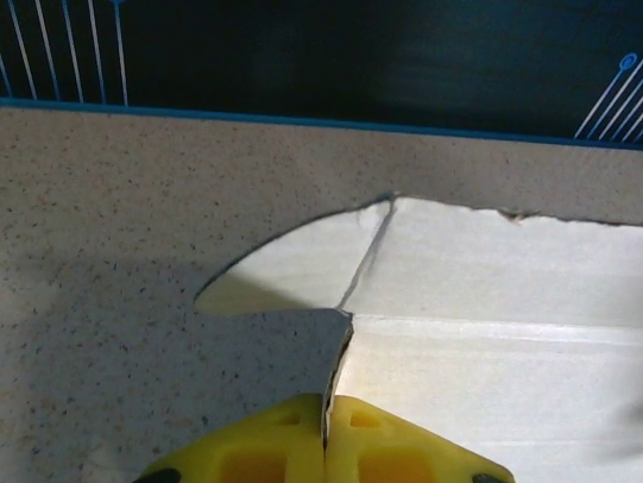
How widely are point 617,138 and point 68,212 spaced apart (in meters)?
0.612

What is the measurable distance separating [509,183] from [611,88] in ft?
0.648

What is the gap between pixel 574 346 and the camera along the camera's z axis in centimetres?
10.1

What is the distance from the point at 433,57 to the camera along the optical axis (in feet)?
1.475

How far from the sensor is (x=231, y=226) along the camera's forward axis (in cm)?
33.3

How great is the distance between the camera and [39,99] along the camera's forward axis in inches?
15.79

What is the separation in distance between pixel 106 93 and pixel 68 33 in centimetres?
5.5

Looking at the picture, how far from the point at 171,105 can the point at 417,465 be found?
42.5cm

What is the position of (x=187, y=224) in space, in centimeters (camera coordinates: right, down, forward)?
(-9.5, -1.2, 32.6)

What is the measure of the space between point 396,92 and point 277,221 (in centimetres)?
21.3

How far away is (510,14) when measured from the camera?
434 millimetres

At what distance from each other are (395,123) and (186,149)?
0.227m

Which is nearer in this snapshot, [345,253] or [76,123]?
[345,253]

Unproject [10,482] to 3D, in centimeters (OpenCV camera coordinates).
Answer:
(-14.0, 10.8, 20.2)

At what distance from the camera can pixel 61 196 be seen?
0.318 meters

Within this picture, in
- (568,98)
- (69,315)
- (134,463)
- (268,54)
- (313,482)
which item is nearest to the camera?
(313,482)

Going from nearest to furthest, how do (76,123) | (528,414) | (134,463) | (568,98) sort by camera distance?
(528,414)
(134,463)
(76,123)
(568,98)

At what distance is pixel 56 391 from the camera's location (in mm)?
232

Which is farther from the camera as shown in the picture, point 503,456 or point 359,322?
point 503,456

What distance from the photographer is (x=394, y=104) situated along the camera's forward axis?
0.478m

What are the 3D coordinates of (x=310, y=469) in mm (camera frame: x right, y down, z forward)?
(-1, 31, 63)

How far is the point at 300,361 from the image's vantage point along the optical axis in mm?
273

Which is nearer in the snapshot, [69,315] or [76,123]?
[69,315]
